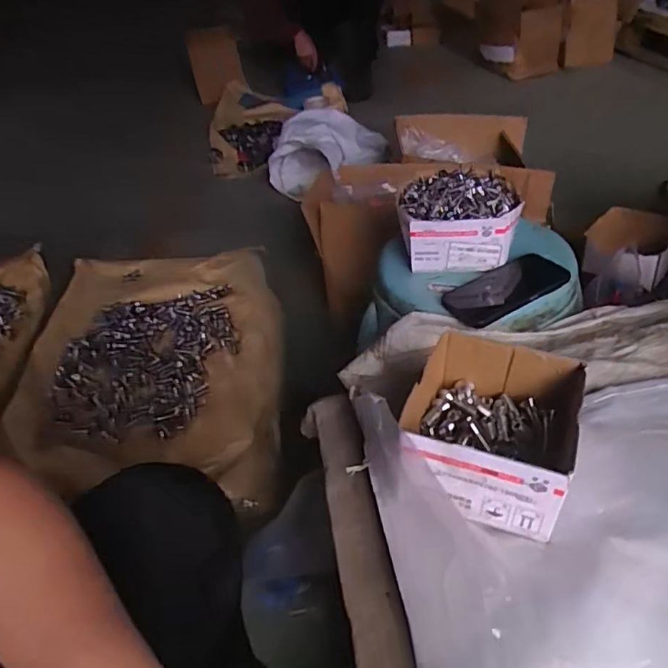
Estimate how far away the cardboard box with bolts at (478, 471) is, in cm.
48.6
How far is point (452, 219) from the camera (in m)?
0.757
